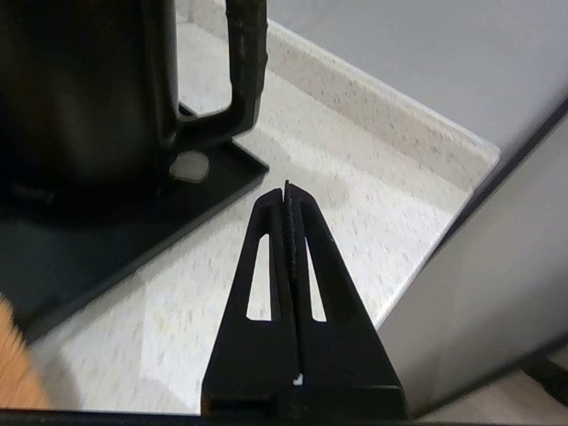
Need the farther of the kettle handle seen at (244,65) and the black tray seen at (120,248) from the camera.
The black tray is further away.
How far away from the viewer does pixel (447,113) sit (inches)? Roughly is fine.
14 inches or so.
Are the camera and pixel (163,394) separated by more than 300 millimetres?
No
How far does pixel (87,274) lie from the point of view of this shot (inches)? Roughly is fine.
9 inches.
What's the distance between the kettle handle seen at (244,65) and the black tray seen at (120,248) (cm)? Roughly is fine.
Looks like 14 centimetres.
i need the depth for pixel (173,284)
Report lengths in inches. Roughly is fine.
Its depth is about 9 inches.
